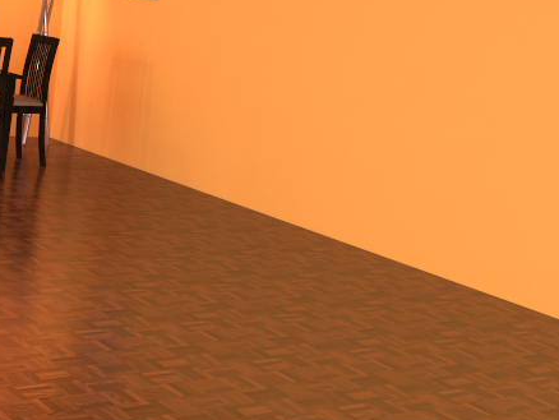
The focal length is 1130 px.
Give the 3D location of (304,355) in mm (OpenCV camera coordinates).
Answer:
(81, 485, 3816)

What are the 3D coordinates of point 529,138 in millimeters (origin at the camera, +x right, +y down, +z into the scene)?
(1066, -308, 4915)

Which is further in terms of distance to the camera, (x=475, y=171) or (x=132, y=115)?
(x=132, y=115)

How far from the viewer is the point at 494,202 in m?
5.06

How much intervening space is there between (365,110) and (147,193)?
149 cm

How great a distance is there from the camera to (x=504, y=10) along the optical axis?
500 cm

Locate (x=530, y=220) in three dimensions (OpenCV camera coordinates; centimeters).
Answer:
(107, 4, 492)

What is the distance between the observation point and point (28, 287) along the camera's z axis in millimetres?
4172

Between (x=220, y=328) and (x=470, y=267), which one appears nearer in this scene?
(x=220, y=328)

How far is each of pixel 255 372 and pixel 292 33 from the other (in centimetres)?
294

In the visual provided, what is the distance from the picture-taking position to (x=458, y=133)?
522 centimetres

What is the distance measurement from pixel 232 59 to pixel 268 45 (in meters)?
0.33

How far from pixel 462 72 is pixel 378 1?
67cm

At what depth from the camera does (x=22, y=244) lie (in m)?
4.84

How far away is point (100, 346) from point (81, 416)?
0.62 metres

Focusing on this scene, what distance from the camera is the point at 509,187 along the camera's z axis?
5.00 m

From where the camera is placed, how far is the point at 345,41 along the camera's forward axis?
19.0 feet

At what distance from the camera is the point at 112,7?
7587 millimetres

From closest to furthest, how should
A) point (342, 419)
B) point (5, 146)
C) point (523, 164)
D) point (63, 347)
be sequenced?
point (342, 419) < point (63, 347) < point (523, 164) < point (5, 146)

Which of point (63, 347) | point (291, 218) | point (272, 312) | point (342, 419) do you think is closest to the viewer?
point (342, 419)

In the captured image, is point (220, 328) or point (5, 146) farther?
point (5, 146)

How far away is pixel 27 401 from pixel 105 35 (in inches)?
195

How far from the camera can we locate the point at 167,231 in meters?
5.51
